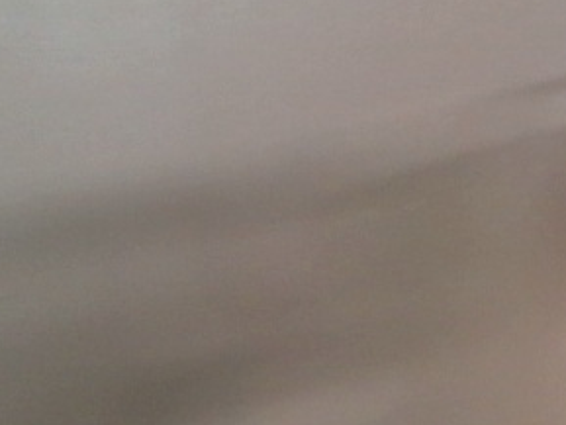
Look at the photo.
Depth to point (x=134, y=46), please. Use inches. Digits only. 16.5
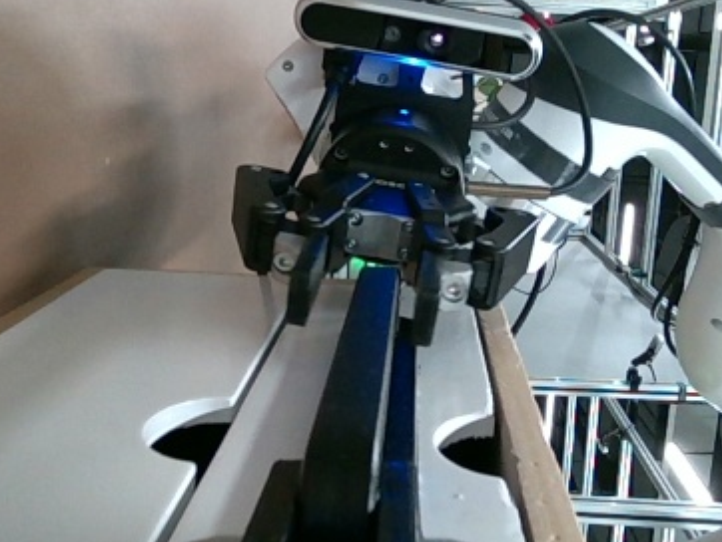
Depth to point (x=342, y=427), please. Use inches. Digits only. 6.3
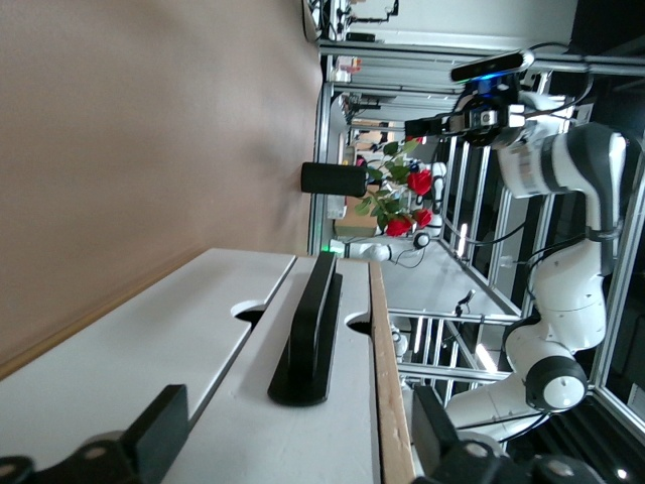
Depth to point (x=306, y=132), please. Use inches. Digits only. 49.6
